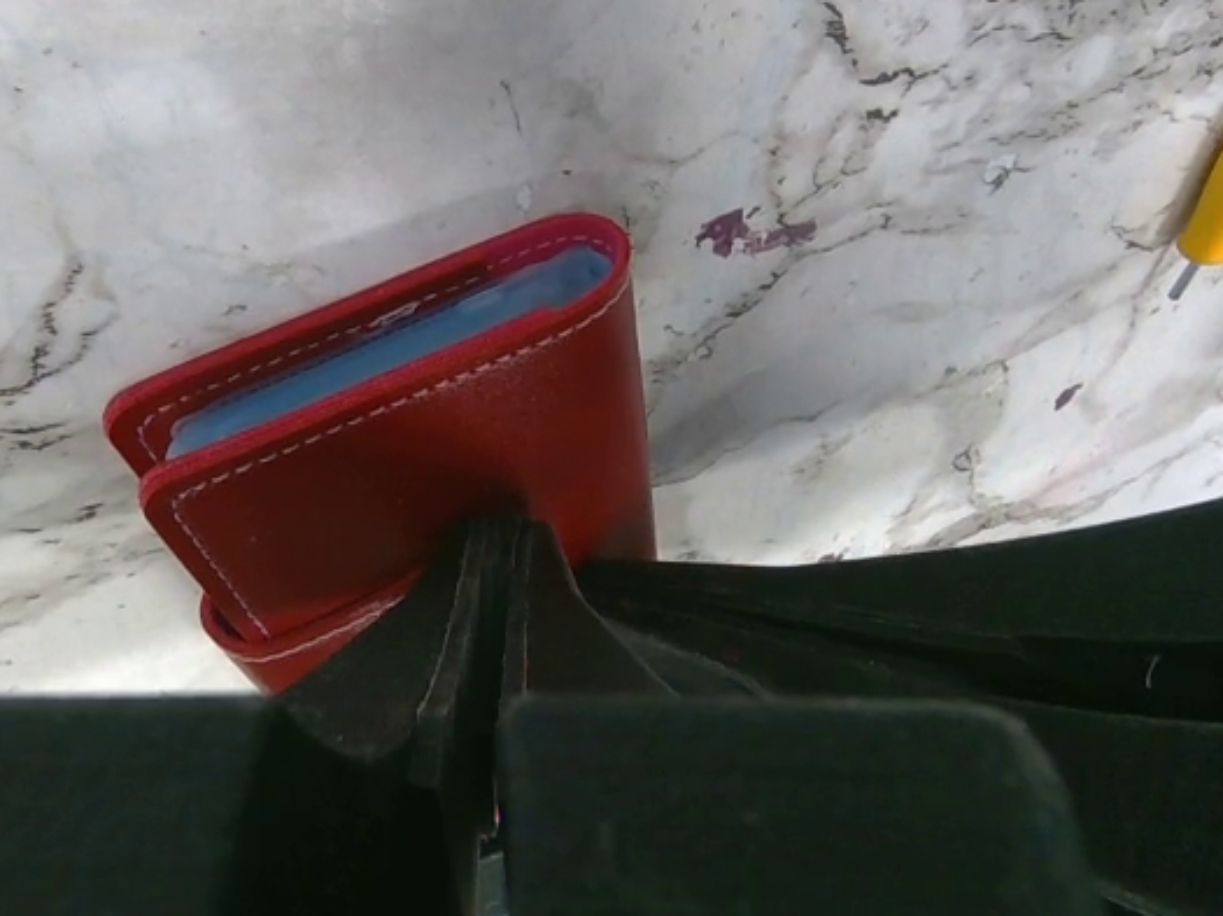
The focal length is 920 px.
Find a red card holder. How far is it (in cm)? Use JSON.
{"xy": [301, 518], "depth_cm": 12.5}
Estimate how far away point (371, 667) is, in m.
0.085
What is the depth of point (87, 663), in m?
0.158
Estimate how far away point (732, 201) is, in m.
0.149
